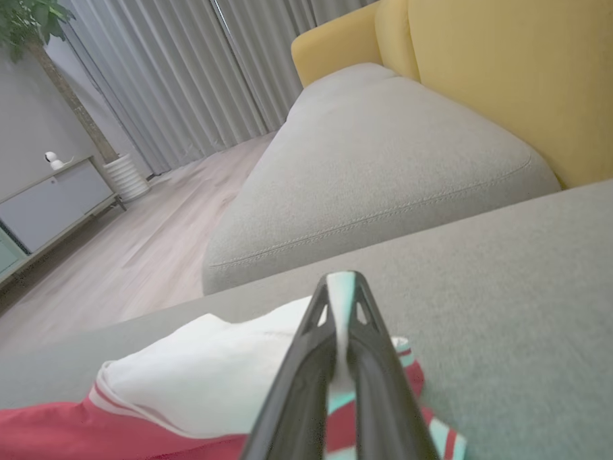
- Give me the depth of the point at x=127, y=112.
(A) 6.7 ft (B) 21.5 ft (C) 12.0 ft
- C
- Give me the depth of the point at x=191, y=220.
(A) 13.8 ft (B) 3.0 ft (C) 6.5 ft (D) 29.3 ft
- C
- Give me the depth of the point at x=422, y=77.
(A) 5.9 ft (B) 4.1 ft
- B
